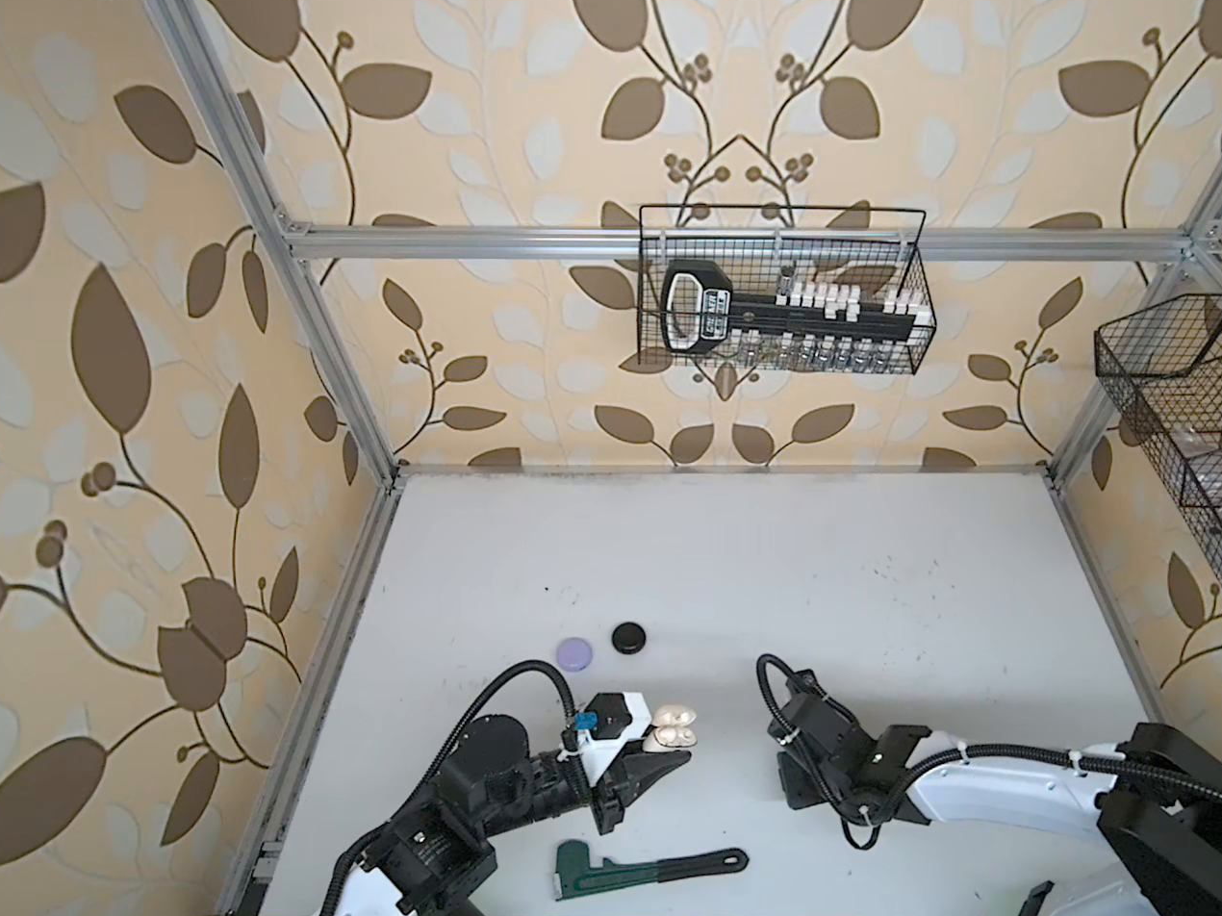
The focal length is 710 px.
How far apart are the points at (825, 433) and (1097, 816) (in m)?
0.83
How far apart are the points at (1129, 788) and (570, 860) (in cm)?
58.0
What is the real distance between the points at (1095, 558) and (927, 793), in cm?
76.7
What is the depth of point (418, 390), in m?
1.14
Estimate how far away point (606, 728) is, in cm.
66.4
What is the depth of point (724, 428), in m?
1.20
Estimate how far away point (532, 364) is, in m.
1.10
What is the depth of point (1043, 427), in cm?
118.7
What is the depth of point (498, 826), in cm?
61.3
